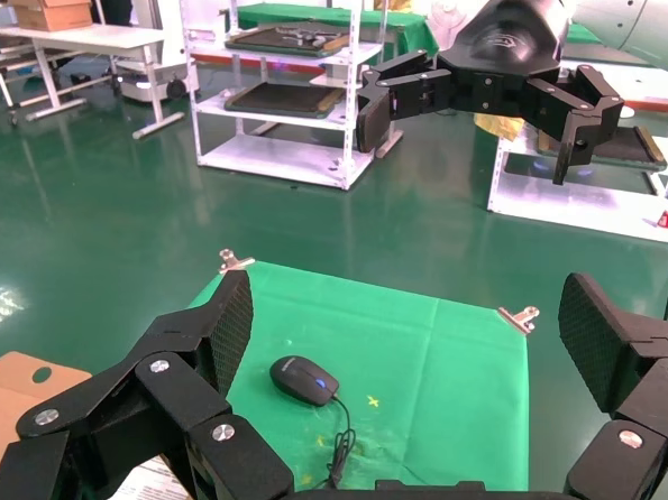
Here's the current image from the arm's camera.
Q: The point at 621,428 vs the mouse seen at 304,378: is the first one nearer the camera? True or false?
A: true
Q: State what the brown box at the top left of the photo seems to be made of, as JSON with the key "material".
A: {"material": "cardboard"}
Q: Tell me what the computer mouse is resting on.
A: The computer mouse is resting on a green cloth.
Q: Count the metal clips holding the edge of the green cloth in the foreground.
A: There are two metal clips on the edge of the cloth.
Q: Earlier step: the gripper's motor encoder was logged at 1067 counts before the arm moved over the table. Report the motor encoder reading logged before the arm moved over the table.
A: The motor encoder reading was 1067 counts.
